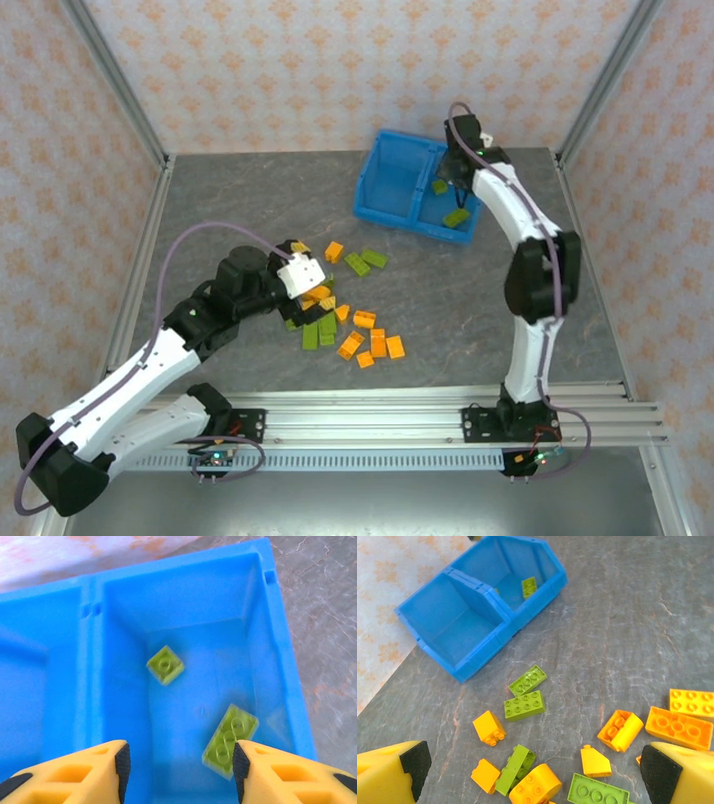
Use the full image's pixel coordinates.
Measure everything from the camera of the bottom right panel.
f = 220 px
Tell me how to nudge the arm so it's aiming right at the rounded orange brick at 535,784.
0.1 centimetres right, 16.6 centimetres down
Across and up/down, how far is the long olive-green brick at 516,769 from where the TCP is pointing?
2.5 centimetres left, 17.0 centimetres down
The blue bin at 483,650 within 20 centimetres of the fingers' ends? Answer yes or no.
No
